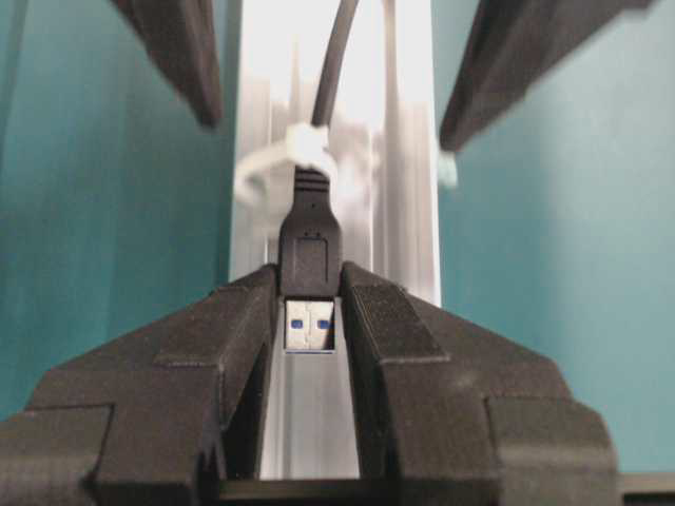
The USB plug at (x=310, y=253) lies at roughly 16.1 centimetres from the camera.
The spot at pixel (x=655, y=215) is at a depth of 21.6 centimetres.
From the viewpoint of this photo, the spot at pixel (x=587, y=432) is 7.2 centimetres away.
